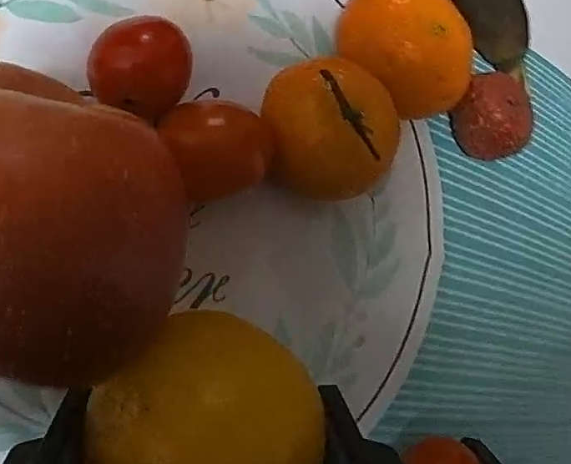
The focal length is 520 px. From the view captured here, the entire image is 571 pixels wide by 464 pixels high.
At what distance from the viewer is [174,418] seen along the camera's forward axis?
0.09 meters

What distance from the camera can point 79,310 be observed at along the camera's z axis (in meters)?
0.07

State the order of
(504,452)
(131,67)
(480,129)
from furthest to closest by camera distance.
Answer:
1. (504,452)
2. (480,129)
3. (131,67)

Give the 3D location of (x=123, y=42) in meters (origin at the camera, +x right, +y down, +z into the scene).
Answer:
(-0.038, -0.046, 0.114)

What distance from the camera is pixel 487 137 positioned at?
0.558ft

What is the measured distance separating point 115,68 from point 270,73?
55mm

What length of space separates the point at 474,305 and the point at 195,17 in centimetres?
14.1

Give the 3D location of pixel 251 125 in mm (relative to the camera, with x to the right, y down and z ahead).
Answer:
(-8, -26, 125)

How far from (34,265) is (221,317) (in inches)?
1.82

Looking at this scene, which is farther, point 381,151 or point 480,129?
point 480,129

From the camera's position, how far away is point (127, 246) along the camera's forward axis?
7.3 centimetres

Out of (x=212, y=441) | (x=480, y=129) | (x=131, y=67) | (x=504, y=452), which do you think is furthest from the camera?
(x=504, y=452)

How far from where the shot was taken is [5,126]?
64 millimetres

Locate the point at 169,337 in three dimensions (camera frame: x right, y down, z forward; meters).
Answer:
(-0.022, 0.020, 0.095)

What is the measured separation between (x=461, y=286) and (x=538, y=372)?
0.218 feet

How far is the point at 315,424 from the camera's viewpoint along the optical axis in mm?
97

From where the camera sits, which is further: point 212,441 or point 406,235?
point 406,235

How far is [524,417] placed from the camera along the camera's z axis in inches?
7.81

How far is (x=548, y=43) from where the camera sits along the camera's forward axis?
0.748 feet

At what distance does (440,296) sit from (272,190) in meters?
0.07

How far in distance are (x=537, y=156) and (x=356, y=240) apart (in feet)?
0.36

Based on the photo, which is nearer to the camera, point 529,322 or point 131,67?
point 131,67

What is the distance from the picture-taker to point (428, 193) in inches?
7.04
